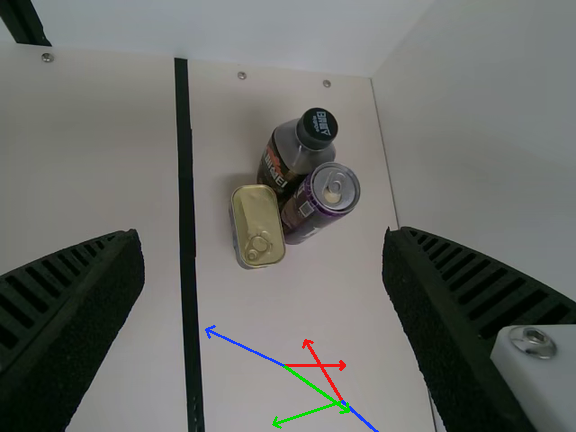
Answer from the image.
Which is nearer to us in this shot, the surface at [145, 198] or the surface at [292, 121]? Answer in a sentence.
Out of the surface at [145, 198] and the surface at [292, 121], closest to the camera is the surface at [292, 121].
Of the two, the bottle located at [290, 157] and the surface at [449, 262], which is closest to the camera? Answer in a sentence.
For the bottle located at [290, 157] versus the surface at [449, 262], closer to the camera is the surface at [449, 262].
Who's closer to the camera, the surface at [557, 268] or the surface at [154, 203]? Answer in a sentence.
Comparing the surface at [557, 268] and the surface at [154, 203], the smaller distance from the camera belongs to the surface at [557, 268].
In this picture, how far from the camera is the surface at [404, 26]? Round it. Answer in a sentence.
Measured from the camera, the surface at [404, 26] is 20 inches away.
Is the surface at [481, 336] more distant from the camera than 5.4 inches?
no
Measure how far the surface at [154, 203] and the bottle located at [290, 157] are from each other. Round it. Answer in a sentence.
The actual distance between the surface at [154, 203] and the bottle located at [290, 157] is close to 7 inches.
